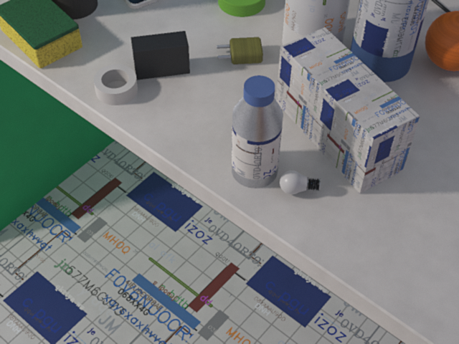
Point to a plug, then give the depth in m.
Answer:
(244, 50), 0.876 m

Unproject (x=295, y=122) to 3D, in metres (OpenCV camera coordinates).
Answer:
(0.075, -0.056, 0.828)

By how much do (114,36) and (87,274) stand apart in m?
0.92

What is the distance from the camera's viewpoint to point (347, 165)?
0.76 metres

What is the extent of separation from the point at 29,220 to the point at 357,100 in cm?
127.0

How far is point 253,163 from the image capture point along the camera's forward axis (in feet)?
2.42

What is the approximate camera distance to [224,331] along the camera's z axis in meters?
1.63

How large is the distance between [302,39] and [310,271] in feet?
0.83

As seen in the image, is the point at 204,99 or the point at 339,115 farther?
the point at 204,99

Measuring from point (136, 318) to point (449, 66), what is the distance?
1029 mm

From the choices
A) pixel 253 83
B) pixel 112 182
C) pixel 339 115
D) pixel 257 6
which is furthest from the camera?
pixel 112 182

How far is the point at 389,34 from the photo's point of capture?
814 millimetres

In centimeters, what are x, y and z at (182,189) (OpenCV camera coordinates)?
(-12.2, 4.6, 187.9)

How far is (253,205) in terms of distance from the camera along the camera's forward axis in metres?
0.76

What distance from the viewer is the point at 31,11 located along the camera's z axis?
892mm

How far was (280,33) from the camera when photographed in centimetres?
92.6

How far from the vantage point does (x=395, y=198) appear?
764 mm

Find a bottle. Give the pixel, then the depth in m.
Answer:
(257, 134), 0.703 m

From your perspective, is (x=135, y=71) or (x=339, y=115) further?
(x=135, y=71)
